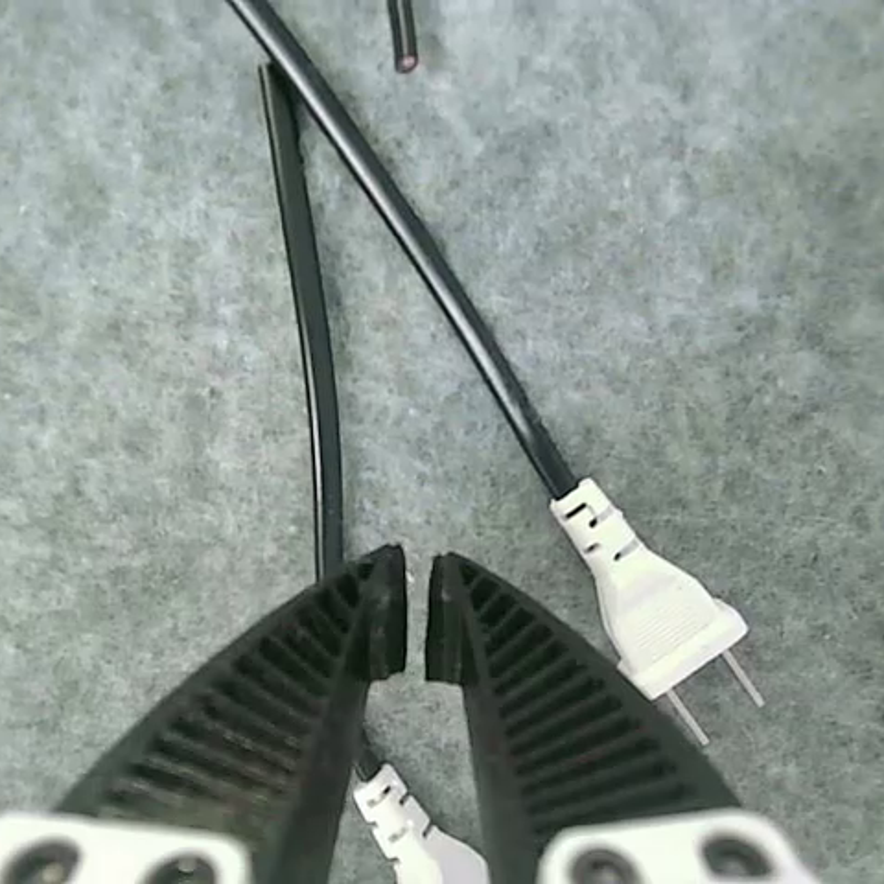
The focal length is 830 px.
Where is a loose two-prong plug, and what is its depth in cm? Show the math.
Position in the image: (652, 610)
Endpoints: (615, 645), (687, 573)
Span in pixels = √((687 - 615)² + (645 - 573)²) = 102 px
Real span ≈ 1.8 cm
Depth = focal length · real span / span in pixels = 830 · 1.8 / 102 = 14.6 cm
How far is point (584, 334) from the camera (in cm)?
15.5
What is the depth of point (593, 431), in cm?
15.7
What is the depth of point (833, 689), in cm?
16.8
